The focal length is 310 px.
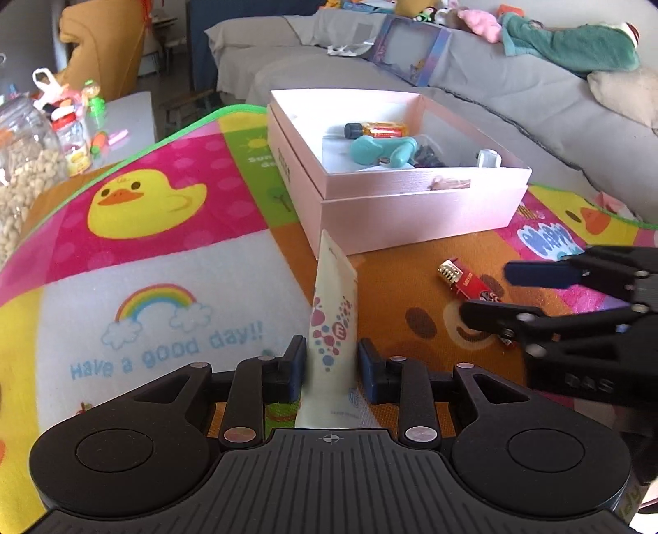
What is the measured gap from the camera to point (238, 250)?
21.7 centimetres

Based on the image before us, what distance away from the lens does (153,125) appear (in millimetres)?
679

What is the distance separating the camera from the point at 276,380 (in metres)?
0.092

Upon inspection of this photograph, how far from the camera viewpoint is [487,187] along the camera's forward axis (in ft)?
0.713

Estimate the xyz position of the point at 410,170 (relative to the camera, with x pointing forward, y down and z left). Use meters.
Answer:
(0.186, -0.065, -0.052)

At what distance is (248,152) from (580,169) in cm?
87.0

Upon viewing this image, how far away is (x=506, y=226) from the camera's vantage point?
0.268 metres

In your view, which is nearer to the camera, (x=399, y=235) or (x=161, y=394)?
(x=161, y=394)

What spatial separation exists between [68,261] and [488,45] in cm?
122.0

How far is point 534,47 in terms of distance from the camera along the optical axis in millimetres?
598

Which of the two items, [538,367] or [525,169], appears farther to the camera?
[525,169]

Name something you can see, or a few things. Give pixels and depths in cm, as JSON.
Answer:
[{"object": "mat", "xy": [173, 288], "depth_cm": 18.6}]

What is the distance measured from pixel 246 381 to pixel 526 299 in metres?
0.222

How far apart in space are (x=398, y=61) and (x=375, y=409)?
52.52 inches

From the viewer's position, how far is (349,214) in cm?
19.5

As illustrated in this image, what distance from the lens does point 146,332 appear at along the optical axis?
0.520 ft

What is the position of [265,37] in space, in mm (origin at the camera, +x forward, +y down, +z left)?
(1444, -1431, 392)
